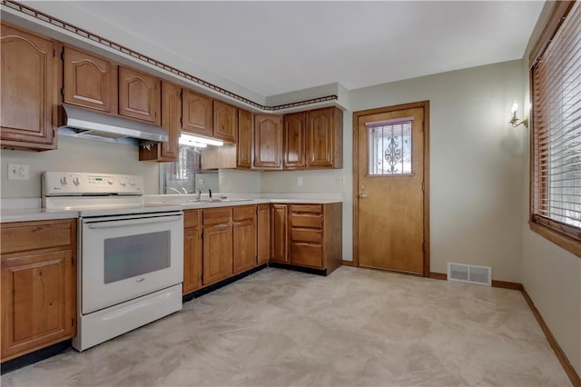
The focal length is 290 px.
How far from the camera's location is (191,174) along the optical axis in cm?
360

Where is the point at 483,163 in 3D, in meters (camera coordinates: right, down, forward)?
(2.09, -0.32, 3.14)

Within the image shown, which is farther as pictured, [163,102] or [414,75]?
[414,75]

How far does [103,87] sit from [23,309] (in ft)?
5.47

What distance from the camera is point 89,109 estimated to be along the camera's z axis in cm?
226

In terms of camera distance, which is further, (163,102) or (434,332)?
(163,102)

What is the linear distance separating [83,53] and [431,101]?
3.46 m

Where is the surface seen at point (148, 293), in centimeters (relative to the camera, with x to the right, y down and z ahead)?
(-109, 77, 222)

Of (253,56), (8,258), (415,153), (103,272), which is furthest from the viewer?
(415,153)

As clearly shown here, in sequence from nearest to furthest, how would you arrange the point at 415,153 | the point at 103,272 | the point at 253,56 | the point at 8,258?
the point at 8,258 < the point at 103,272 < the point at 253,56 < the point at 415,153

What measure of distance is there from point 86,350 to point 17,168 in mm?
1392

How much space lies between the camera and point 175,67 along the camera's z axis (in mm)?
2922

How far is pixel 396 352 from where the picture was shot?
1842mm

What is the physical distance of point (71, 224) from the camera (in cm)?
186

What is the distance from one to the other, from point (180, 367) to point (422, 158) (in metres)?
3.18

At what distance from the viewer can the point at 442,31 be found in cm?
250

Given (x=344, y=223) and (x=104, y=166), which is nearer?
(x=104, y=166)

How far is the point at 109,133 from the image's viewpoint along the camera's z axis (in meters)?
2.40

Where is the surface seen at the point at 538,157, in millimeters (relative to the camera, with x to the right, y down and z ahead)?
(2107, -304, 2463)

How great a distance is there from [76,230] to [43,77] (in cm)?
110

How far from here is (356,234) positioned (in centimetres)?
388

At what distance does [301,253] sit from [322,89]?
212 cm

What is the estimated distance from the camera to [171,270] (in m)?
2.41
